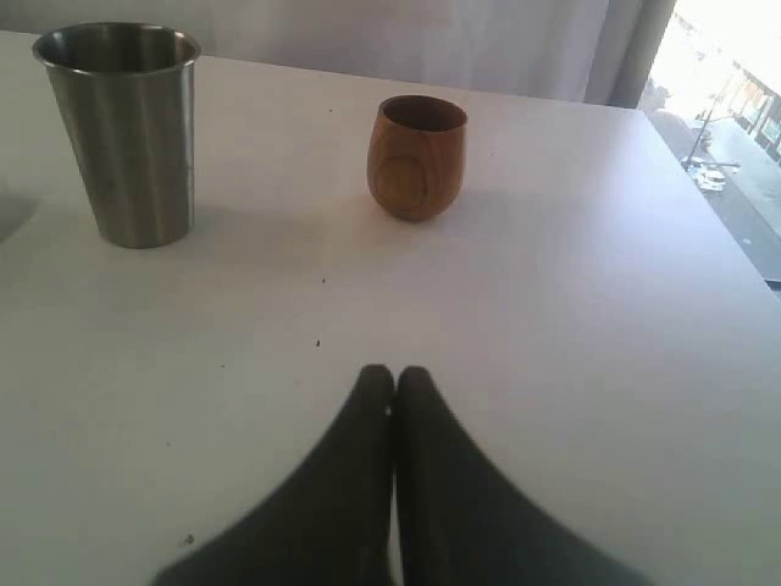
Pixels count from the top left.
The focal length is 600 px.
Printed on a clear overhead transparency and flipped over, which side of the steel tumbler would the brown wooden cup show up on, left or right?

left

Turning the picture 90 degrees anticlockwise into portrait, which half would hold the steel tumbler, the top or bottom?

bottom

